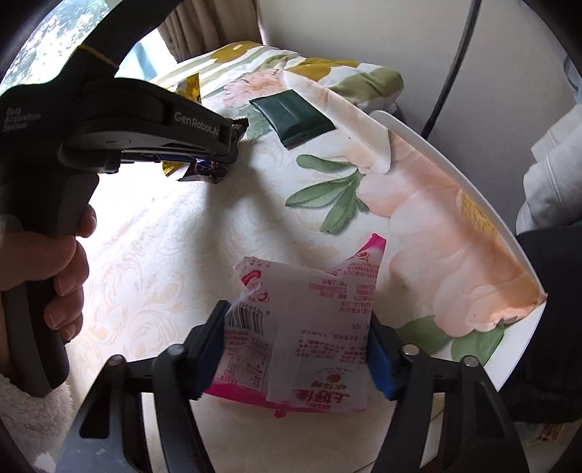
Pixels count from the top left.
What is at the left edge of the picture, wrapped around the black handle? A person's hand
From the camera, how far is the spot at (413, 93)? 41.0 centimetres or so.
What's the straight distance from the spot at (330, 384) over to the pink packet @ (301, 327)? Roughly 3.0 centimetres in a straight line.
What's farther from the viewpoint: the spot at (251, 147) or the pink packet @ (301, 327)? That's the spot at (251, 147).
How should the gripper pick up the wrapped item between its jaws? Close on its sides gently so that the soft wrapper isn't crushed or torn.
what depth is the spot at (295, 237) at I'd estimate 13.0 centimetres.
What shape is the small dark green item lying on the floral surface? It is flat and roughly rectangular.
